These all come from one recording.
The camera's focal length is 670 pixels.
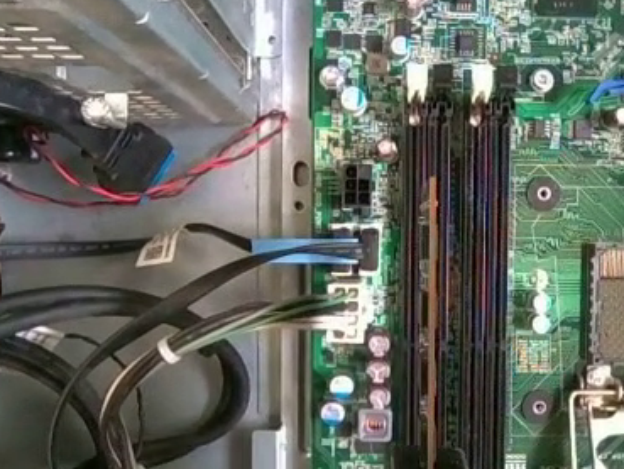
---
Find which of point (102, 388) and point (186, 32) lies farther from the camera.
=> Between point (102, 388) and point (186, 32), the one lying at greater depth is point (102, 388).
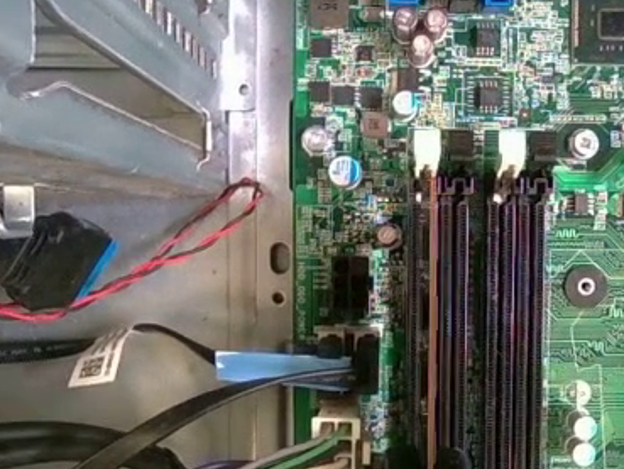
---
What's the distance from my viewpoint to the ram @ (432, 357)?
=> In camera coordinates, the ram @ (432, 357) has a depth of 16.8 cm.
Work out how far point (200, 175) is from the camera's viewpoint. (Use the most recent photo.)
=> Relative to the camera, point (200, 175) sits at a depth of 16.8 cm.
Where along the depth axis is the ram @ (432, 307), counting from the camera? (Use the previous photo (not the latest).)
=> The camera is separated from the ram @ (432, 307) by 22.2 cm.
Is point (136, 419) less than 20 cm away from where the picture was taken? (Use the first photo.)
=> no
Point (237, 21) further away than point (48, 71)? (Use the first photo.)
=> yes
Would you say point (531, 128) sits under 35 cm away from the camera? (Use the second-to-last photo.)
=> yes
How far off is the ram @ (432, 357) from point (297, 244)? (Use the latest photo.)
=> The real-world distance between point (297, 244) and the ram @ (432, 357) is approximately 4.7 cm.
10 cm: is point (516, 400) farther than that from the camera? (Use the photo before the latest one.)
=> yes
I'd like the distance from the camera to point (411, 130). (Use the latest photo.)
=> Point (411, 130) sits 17.9 cm from the camera.
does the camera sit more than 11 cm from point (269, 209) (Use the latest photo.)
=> yes
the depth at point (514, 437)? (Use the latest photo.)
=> In camera coordinates, point (514, 437) has a depth of 17.1 cm.
